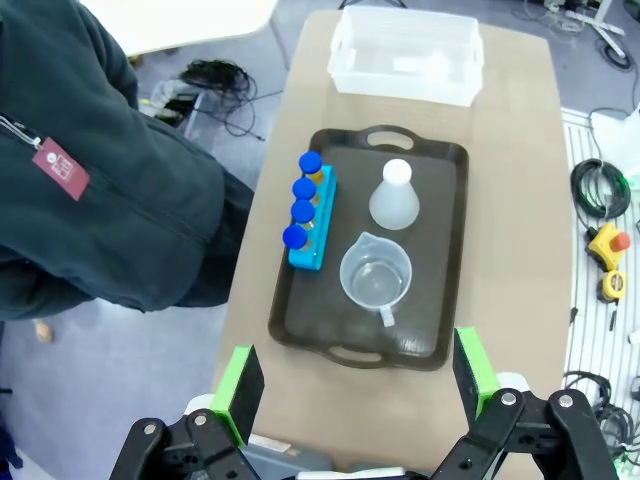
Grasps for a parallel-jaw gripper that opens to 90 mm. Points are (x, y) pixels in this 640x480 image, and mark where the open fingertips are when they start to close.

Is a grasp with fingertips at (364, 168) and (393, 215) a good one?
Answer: No

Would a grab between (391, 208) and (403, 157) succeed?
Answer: Yes

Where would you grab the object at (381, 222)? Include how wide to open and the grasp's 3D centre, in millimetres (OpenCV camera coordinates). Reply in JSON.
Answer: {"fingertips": [[372, 183], [419, 191]], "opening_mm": 68, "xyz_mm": [103, -82, 504]}

